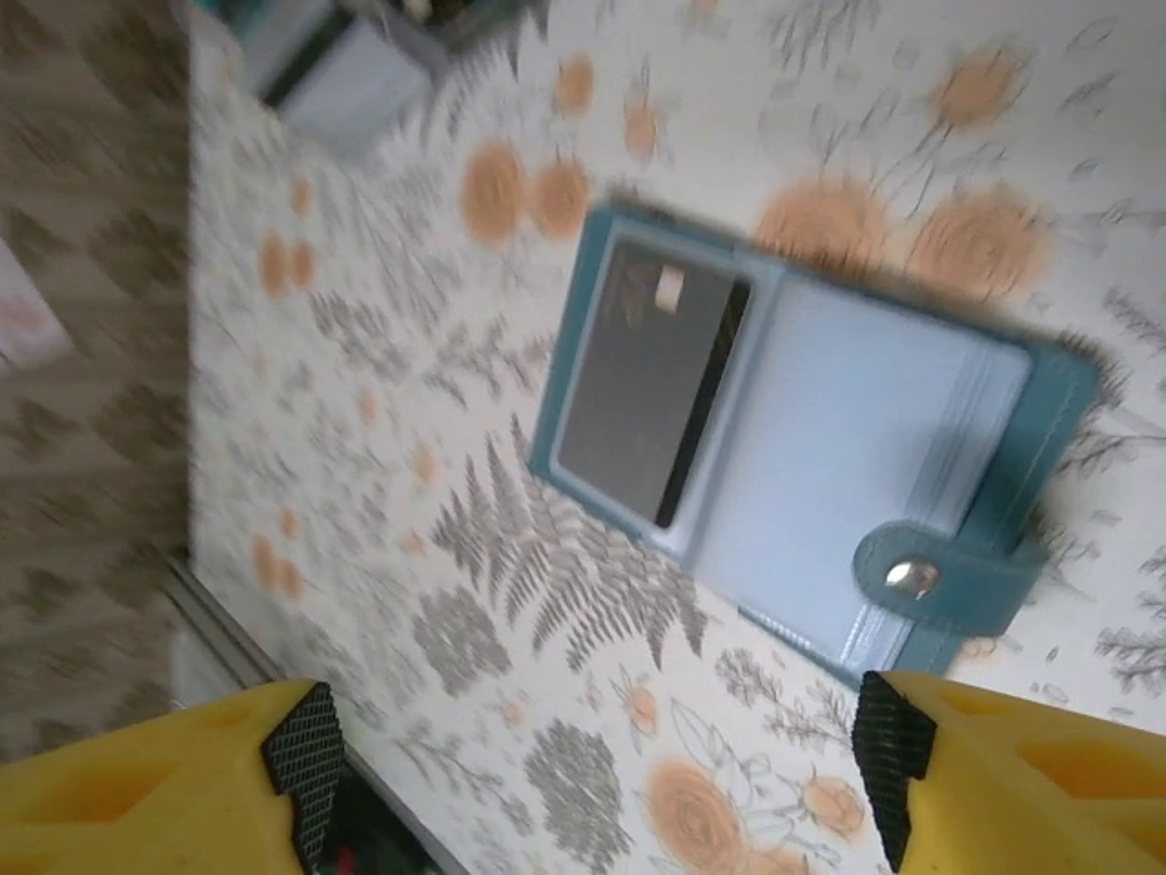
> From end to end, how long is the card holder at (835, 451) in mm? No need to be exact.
157 mm
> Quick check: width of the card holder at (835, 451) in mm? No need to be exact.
99 mm
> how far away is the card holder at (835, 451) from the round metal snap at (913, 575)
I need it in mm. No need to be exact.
46 mm
